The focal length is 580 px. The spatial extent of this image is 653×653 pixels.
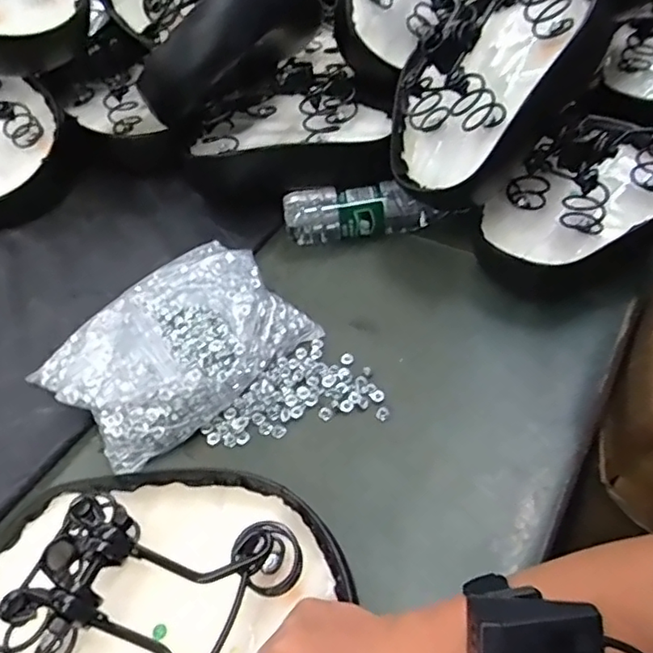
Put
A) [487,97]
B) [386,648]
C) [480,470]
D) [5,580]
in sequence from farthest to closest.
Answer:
1. [487,97]
2. [480,470]
3. [5,580]
4. [386,648]

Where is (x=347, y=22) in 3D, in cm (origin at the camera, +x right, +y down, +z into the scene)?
(2.7, -37.8, 72.3)

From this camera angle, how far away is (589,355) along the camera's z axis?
0.581 metres

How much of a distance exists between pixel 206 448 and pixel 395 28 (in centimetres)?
57.6

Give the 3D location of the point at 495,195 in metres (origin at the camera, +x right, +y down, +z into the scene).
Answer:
(0.190, -0.147, 0.655)

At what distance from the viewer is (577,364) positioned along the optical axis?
22.36 inches

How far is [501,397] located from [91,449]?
0.394 m

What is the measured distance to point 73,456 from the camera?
1.811ft

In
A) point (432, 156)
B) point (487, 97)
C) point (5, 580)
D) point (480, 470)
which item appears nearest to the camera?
point (5, 580)

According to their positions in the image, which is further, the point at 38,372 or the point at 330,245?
the point at 330,245

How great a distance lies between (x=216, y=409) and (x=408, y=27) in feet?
1.794

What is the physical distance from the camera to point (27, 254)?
28.39 inches

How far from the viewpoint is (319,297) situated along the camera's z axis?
2.159 ft

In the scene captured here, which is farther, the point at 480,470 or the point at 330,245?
the point at 330,245

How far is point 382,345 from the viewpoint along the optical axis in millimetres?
611

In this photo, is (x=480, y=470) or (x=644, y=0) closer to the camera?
(x=480, y=470)

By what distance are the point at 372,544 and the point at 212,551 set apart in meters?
0.131

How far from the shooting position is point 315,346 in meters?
0.618

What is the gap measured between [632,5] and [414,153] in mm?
431

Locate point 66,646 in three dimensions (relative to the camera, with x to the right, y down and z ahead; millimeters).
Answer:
(-178, 220, 399)

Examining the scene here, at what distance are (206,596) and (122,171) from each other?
2.046 ft

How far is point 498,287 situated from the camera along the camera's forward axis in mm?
646

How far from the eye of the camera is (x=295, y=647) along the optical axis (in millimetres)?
342
